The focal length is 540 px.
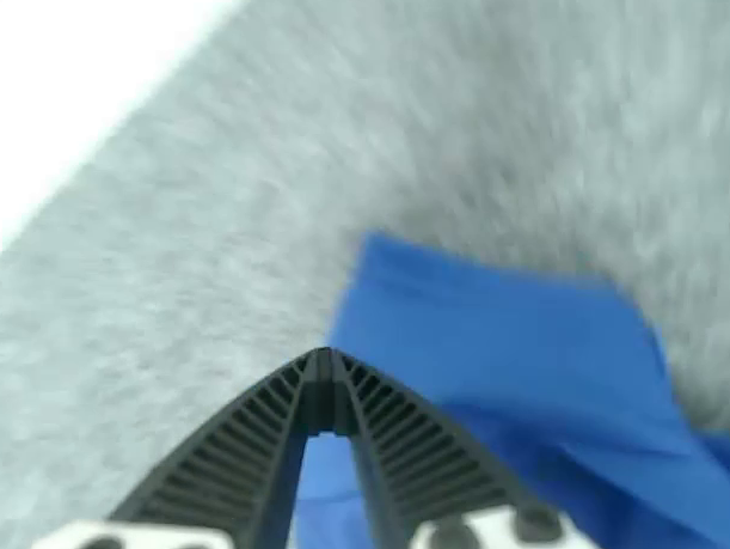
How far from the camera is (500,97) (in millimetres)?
199

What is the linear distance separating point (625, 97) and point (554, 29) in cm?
3.7

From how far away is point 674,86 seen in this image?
0.181 meters

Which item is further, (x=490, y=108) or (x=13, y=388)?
(x=13, y=388)

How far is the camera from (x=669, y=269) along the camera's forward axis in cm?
17.3

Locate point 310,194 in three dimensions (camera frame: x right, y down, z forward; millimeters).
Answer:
(-22, -32, 218)

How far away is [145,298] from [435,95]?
0.149 metres

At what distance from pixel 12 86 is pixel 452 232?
0.208 metres

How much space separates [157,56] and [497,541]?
0.252 metres

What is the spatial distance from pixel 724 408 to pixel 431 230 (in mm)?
107

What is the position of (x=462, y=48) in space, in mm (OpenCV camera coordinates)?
(38, -86, 207)

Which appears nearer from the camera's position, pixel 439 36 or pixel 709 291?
pixel 709 291

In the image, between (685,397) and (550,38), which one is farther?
(550,38)

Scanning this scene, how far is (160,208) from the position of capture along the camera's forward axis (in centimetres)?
24.1

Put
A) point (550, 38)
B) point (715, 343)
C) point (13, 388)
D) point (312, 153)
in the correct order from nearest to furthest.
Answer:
point (715, 343)
point (550, 38)
point (312, 153)
point (13, 388)

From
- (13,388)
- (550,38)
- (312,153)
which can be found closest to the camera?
(550,38)

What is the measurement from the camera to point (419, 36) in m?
0.213

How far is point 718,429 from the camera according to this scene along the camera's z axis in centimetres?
16.2

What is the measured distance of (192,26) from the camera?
0.817 feet

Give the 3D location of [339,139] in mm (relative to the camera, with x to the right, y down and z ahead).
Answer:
(-10, -55, 218)

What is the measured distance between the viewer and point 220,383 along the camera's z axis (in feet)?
0.711

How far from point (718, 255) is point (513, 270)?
6.2 cm

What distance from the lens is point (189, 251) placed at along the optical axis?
232 millimetres
